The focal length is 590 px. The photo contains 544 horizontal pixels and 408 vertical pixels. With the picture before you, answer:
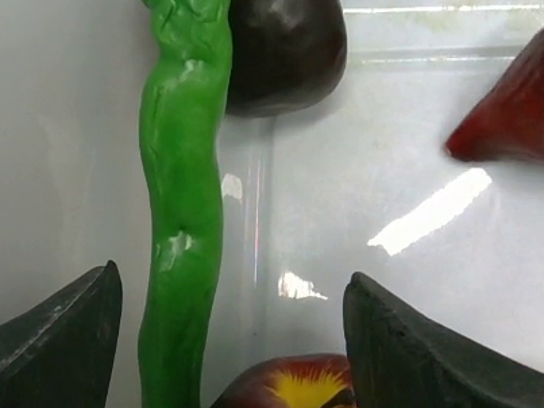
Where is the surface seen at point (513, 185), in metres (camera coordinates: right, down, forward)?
(0.083, -0.006, 0.207)

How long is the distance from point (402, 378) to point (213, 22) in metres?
0.095

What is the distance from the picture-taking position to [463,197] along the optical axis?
20.8 cm

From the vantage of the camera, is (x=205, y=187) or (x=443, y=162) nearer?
(x=205, y=187)

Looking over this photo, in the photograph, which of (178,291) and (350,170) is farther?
(350,170)

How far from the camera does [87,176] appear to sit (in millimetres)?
163

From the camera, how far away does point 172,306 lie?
0.148 m

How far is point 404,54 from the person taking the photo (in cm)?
21.6

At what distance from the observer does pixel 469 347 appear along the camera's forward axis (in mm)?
96

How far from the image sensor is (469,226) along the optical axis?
20.7 centimetres

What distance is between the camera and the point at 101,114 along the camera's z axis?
0.170 m

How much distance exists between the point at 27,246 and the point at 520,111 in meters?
0.147

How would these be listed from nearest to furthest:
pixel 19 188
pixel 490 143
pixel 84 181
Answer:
pixel 19 188 < pixel 84 181 < pixel 490 143

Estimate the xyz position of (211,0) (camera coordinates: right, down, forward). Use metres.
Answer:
(-0.015, -0.050, 0.142)

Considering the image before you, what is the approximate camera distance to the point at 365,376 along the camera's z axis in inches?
4.82

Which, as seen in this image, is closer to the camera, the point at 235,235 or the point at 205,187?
the point at 205,187

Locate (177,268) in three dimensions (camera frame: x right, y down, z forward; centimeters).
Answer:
(-2.4, 1.6, 14.7)

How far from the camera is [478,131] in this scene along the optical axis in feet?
0.657

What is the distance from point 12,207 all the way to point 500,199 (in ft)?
0.518

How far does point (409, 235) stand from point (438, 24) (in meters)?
0.076

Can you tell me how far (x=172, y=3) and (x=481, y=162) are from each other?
0.123 meters

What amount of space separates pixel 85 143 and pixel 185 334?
6.0 cm

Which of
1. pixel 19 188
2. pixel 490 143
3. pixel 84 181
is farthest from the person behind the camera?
pixel 490 143
